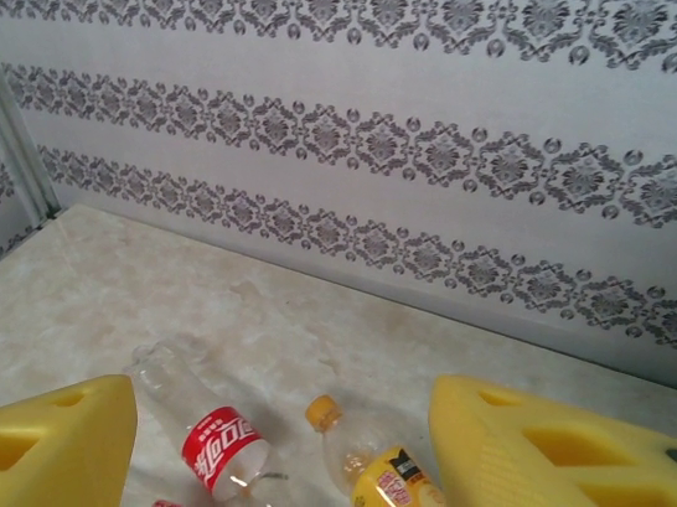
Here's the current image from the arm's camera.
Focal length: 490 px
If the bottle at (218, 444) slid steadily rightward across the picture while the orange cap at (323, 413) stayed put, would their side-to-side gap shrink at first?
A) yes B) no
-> A
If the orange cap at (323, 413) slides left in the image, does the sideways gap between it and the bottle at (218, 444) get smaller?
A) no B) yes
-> B
